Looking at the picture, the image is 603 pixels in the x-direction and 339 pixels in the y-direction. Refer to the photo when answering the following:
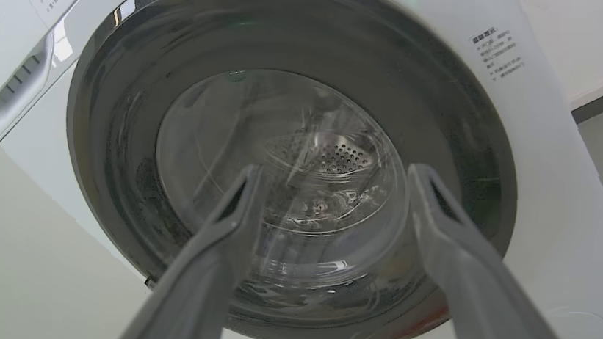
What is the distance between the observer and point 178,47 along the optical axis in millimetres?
358

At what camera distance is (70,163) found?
0.50 m

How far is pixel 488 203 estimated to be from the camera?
33.5 cm

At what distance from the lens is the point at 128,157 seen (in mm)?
456

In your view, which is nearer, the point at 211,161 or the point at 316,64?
the point at 316,64

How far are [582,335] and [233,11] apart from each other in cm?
58.9

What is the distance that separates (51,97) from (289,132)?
29.4 centimetres

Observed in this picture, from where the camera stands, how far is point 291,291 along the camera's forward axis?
0.53 m

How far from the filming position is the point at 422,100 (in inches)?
12.19

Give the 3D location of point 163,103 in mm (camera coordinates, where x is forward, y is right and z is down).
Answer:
(416, -154, -75)

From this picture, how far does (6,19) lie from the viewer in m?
0.43

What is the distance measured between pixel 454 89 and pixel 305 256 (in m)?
0.33

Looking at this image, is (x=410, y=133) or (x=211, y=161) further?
(x=211, y=161)

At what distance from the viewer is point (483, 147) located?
1.006 feet

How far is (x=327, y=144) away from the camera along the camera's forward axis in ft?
1.47

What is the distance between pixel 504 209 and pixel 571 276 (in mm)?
185

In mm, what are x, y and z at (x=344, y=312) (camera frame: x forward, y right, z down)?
(501, 59, 194)

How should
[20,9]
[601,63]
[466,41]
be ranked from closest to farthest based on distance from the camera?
[466,41]
[20,9]
[601,63]

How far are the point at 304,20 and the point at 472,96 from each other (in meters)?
0.15

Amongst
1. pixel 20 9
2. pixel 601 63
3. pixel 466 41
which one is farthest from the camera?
pixel 601 63

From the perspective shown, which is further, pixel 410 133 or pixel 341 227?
pixel 341 227

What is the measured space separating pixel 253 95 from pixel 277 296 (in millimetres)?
291

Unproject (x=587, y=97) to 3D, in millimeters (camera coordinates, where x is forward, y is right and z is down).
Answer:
(841, 714, -180)
